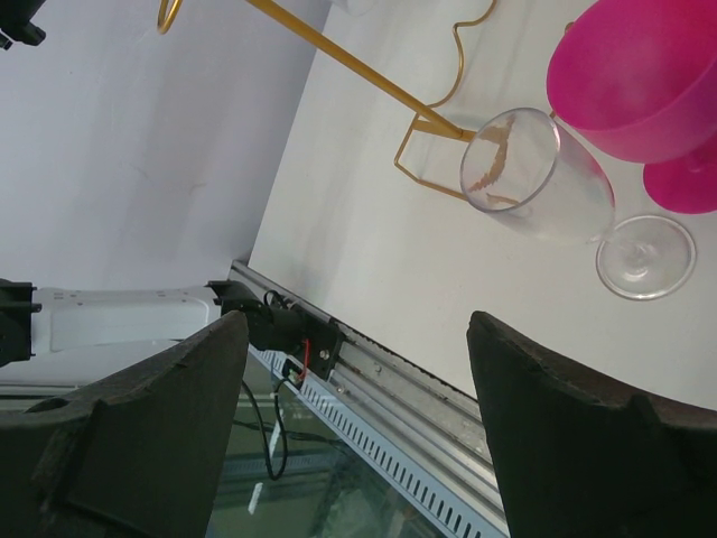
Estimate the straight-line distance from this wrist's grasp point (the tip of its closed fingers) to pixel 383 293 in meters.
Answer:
0.408

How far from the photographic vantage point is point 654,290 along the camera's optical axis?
334mm

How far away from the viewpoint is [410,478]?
1.521 ft

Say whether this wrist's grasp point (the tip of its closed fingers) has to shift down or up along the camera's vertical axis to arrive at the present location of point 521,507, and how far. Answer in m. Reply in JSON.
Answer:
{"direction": "down", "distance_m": 0.039}

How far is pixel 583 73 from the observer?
26.0cm

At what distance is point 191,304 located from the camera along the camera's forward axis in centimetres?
53.2

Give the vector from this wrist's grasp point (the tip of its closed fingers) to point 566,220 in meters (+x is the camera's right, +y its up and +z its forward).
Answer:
(0.105, 0.041, 0.070)

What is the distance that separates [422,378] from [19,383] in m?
0.705

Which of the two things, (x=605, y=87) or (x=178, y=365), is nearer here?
(x=178, y=365)

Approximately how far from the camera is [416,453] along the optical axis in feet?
1.528

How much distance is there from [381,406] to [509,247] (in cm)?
23.6

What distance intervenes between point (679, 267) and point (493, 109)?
25.6cm

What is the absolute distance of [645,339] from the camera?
0.332 m

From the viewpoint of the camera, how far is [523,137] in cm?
21.4

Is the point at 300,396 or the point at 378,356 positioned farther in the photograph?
the point at 300,396

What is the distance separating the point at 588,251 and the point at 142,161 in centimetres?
72.1

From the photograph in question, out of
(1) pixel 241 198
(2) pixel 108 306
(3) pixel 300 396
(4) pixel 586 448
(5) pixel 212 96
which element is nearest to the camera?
(4) pixel 586 448

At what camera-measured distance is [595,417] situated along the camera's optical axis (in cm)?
6.9

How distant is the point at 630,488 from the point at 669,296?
0.329 m

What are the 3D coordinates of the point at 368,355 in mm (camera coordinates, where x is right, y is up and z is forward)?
(7, -110, 553)

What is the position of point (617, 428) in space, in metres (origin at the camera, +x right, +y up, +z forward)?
(0.038, -0.023, 0.064)

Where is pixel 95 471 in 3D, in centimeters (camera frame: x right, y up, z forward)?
(-3.9, -2.9, 6.3)

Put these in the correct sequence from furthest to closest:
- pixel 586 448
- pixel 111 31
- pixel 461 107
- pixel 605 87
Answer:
1. pixel 111 31
2. pixel 461 107
3. pixel 605 87
4. pixel 586 448

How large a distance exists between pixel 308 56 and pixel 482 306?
690 millimetres

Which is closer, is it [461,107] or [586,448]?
[586,448]

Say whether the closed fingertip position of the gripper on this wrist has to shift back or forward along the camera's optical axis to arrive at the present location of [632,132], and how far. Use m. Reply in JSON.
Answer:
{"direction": "forward", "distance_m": 0.071}

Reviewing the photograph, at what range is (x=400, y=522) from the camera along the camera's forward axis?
0.460 m
